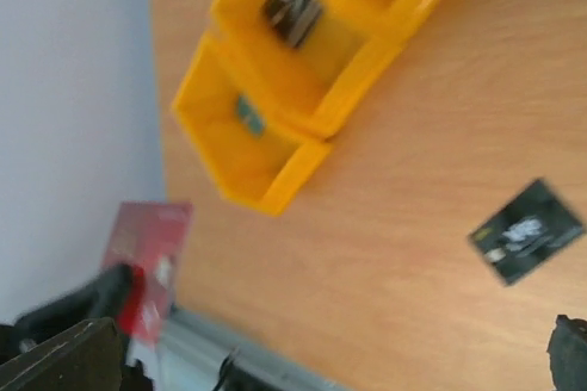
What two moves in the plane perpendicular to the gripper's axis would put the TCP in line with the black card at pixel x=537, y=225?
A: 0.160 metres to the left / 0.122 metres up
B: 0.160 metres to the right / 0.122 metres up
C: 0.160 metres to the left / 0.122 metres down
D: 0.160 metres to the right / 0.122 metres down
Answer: D
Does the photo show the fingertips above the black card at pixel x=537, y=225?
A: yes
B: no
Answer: B
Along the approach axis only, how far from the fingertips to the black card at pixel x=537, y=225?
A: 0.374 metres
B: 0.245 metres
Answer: B
